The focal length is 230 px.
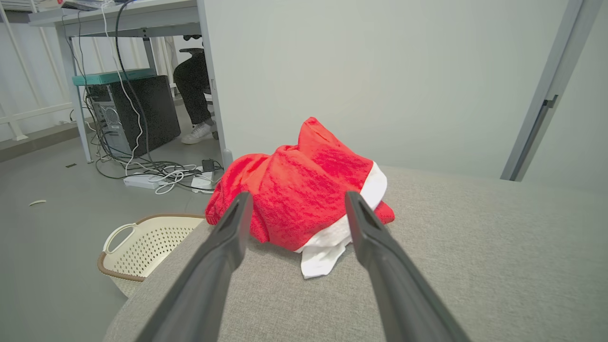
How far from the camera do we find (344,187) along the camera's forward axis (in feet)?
0.851

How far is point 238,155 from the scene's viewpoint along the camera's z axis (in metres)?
0.948

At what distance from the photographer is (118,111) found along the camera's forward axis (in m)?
1.343

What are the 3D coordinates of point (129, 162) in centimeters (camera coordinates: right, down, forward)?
(-110.3, -3.9, 147.1)

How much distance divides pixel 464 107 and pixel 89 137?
83.19 inches

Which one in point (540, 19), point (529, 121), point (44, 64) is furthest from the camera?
point (44, 64)

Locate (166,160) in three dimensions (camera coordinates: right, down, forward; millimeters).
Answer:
(-909, -52, 1560)

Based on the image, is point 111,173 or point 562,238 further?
point 111,173

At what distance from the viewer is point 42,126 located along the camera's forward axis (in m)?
1.845

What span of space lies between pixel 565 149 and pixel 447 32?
1.546ft

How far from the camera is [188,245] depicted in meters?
0.315

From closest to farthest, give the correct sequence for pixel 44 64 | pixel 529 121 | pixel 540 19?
pixel 540 19 → pixel 529 121 → pixel 44 64

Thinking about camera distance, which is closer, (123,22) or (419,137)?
(419,137)

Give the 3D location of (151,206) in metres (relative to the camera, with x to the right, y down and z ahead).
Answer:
(-0.696, 0.177, 1.072)

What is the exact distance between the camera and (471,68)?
1.983 ft

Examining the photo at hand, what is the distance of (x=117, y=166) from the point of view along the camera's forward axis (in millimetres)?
1435

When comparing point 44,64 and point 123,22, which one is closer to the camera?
point 123,22

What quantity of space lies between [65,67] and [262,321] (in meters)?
1.695

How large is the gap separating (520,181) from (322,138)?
0.749m

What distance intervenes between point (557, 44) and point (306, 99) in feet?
2.153

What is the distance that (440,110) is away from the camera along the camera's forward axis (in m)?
0.671

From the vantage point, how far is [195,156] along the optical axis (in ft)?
5.246

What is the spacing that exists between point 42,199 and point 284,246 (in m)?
1.590
